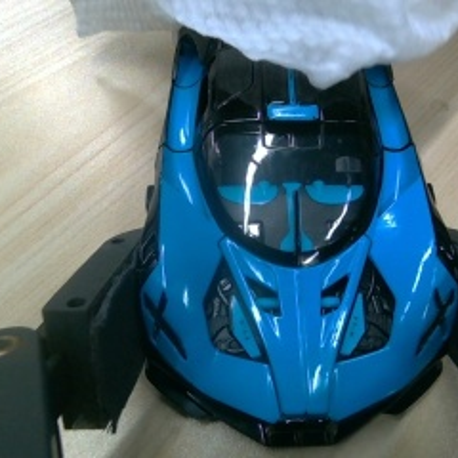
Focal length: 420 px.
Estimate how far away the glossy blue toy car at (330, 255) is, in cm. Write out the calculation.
Actual span ≈ 6.0 cm
Opposite edges: (147, 223), (455, 278)
Apparent span = √((455 − 147)² + (278 − 223)²) = 313 px
Distance = focal length × actual span ÷ apparent span = 420 × 6.0 ÷ 313 = 8.1 cm
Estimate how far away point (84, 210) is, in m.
0.12
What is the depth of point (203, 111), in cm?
9.7
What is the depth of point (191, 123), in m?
0.10
